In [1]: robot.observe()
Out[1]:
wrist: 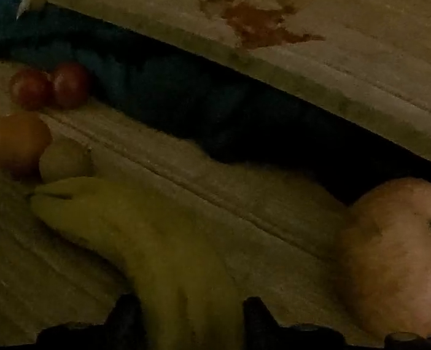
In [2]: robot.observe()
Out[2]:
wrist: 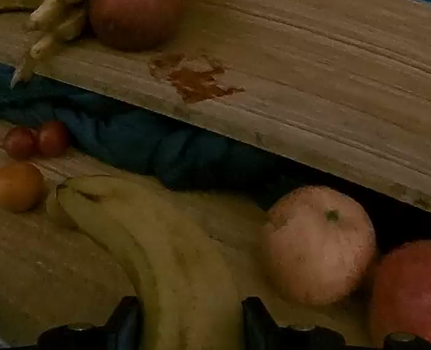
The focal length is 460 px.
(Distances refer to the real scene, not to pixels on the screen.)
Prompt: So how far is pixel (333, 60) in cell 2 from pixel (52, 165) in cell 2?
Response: Looks like 21.6 centimetres.

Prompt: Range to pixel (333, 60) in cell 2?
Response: It's roughly 31.9 centimetres from the lens.

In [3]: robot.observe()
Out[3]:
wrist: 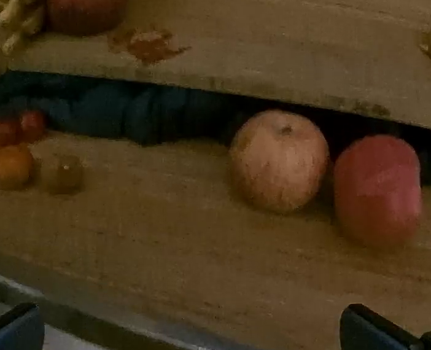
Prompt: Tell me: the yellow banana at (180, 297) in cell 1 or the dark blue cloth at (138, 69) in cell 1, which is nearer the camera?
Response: Closer: the yellow banana

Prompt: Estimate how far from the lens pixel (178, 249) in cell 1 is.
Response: 14.3 centimetres from the camera.

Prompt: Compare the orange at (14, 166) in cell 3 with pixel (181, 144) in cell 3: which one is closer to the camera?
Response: The orange at (14, 166) in cell 3 is closer to the camera.

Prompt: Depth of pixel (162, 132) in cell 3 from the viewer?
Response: 34.5 centimetres from the camera.

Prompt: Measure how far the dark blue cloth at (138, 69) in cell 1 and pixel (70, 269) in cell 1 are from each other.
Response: I get 11.4 centimetres.

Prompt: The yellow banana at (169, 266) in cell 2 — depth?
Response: 13.8 centimetres or so.

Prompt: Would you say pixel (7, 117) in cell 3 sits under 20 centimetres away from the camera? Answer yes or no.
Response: No.

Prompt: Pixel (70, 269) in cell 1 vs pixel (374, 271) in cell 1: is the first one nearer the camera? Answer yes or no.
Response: No.

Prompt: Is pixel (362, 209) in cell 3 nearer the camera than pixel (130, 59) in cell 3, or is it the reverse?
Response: Pixel (362, 209) in cell 3, it seems.

